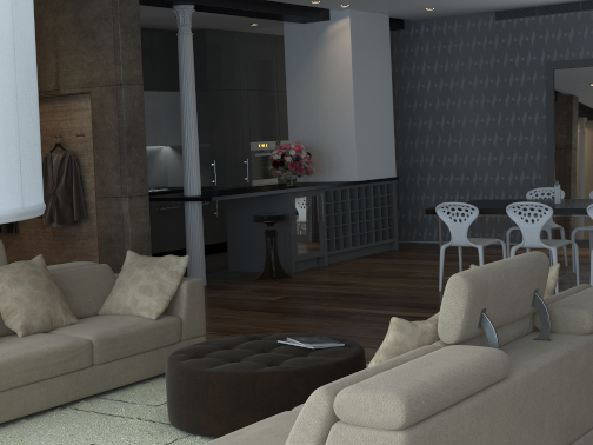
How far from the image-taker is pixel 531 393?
3.80m

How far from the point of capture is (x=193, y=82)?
1071 cm

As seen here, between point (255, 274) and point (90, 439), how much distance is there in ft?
20.8

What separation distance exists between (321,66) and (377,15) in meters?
0.99

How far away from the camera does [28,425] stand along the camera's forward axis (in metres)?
5.59

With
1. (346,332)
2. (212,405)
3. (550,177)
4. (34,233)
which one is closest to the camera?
(212,405)

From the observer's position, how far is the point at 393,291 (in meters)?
9.84

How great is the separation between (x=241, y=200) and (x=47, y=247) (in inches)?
97.8

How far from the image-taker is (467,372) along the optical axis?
3413 millimetres

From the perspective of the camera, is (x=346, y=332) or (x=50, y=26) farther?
(x=50, y=26)

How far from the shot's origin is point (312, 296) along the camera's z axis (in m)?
9.80

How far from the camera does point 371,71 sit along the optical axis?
1277 cm

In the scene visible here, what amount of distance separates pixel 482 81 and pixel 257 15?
334 cm

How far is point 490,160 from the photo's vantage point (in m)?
13.5

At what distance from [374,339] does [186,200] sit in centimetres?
356

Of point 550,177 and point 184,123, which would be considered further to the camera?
point 550,177

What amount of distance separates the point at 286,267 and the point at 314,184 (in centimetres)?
121

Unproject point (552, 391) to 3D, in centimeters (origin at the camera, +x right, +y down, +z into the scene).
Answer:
(97, 64, 397)

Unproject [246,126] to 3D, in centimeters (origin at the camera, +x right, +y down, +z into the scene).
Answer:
(-69, -133, 1440)

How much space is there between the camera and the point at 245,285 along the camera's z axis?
35.2 ft

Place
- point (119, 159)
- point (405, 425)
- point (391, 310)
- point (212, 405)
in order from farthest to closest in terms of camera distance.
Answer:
point (119, 159), point (391, 310), point (212, 405), point (405, 425)

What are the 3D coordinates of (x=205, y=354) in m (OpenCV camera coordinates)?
(-0.48, 0.70, 5.56)
